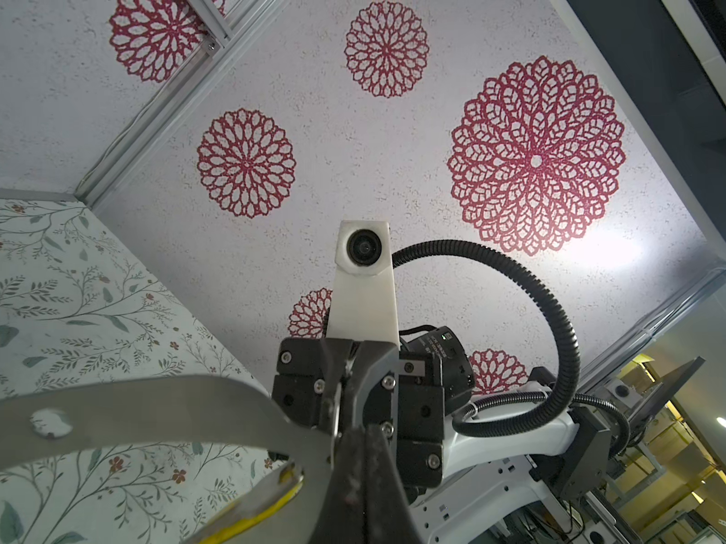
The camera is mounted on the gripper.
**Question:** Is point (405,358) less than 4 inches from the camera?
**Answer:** No.

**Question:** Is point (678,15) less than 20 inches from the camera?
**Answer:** No.

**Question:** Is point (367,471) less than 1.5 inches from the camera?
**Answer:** No.

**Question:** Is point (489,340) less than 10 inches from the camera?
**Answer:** No.

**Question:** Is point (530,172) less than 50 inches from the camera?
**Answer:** Yes.

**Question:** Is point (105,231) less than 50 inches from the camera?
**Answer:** Yes.

